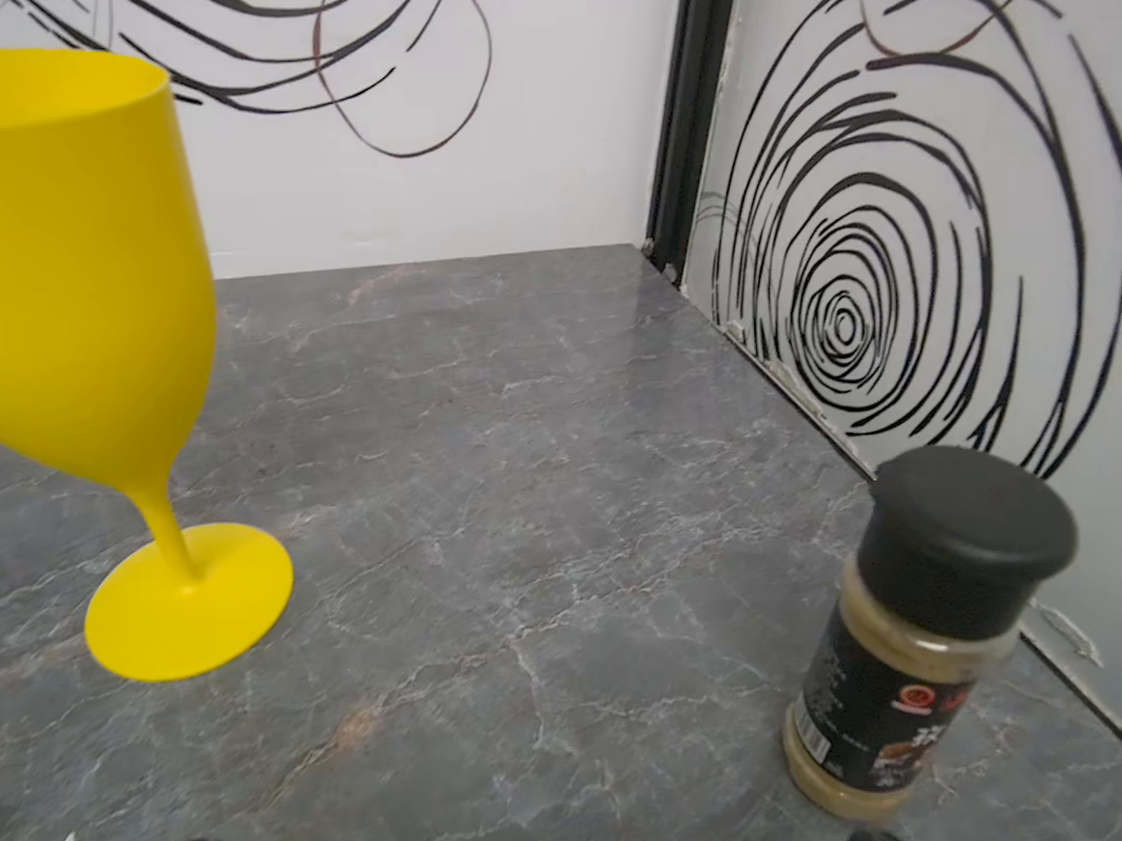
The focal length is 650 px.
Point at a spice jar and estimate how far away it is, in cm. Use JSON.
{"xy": [971, 530], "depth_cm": 14.1}
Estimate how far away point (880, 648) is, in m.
0.164
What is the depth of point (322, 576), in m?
0.270
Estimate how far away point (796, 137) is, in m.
0.421
